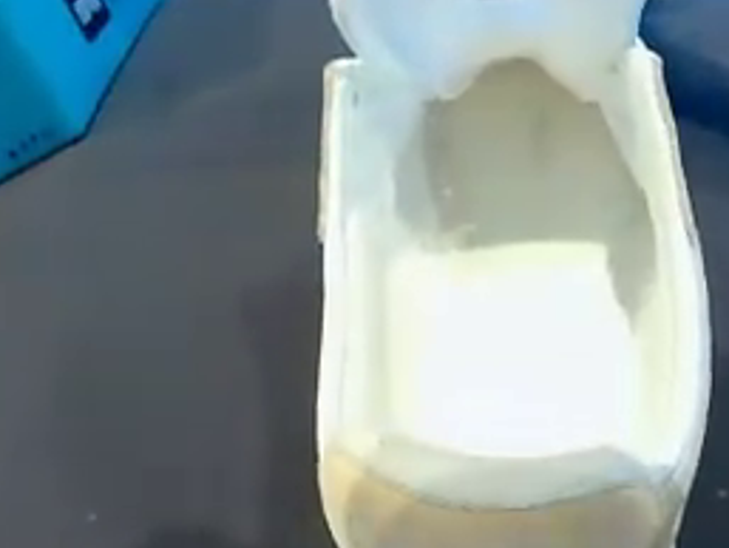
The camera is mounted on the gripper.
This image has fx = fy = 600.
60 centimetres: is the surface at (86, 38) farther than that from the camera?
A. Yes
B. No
B

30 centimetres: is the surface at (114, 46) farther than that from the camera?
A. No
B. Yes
B

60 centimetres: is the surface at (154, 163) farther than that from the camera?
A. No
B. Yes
A

